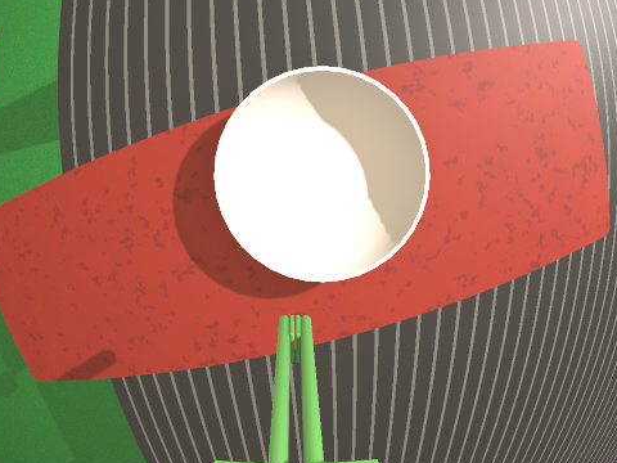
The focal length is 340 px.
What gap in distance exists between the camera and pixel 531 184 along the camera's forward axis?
267 millimetres

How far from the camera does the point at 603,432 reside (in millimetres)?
366

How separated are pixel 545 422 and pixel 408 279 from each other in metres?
0.329

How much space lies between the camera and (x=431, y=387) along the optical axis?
1.018ft

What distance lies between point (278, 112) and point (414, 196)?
11.5 centimetres

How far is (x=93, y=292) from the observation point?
10.94 inches

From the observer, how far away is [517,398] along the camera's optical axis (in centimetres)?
32.3

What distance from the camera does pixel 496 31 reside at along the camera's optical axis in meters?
0.236

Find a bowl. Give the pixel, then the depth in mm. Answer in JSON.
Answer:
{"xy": [321, 174], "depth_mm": 256}

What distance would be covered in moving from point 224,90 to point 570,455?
709mm

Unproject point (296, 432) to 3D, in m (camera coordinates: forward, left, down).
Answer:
(0.318, 0.010, 0.211)

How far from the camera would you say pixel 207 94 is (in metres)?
0.244

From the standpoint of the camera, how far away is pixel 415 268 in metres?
0.280

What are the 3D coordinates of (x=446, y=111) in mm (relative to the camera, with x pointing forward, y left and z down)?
(252, -113, -96)

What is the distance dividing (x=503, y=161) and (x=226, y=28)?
256 millimetres
